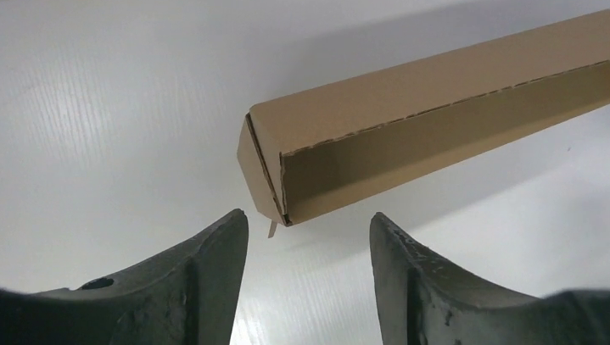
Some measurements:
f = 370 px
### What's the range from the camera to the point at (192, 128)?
34.9 cm

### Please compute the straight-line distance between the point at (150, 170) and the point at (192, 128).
5.4 cm

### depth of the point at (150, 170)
34.0 cm

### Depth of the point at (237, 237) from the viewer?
13.0 cm

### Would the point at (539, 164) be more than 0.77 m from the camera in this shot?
no

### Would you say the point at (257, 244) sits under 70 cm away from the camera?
yes

